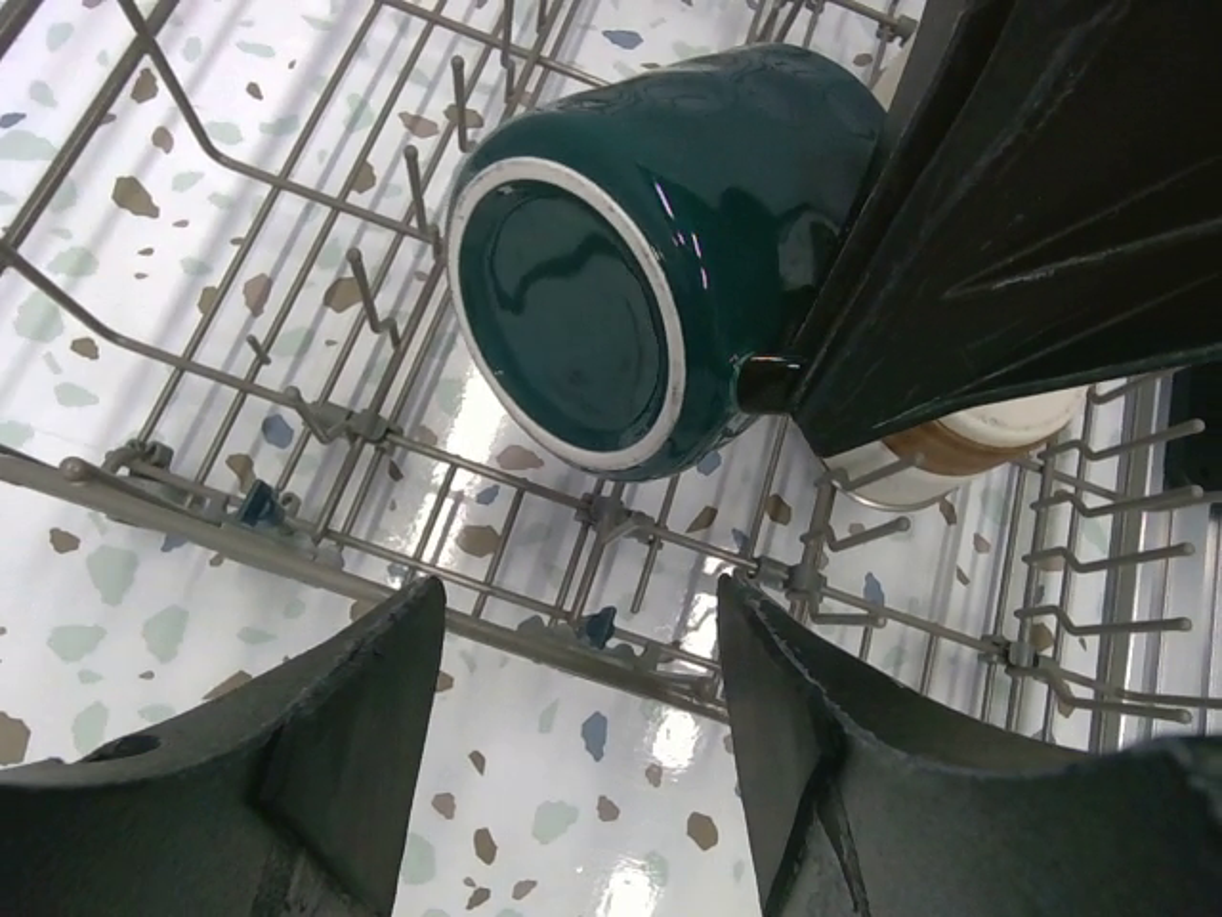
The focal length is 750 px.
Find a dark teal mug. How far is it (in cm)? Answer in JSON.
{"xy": [646, 224], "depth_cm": 13.5}
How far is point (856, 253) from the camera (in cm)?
12.7
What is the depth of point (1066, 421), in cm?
24.2
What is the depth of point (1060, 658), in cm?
35.8
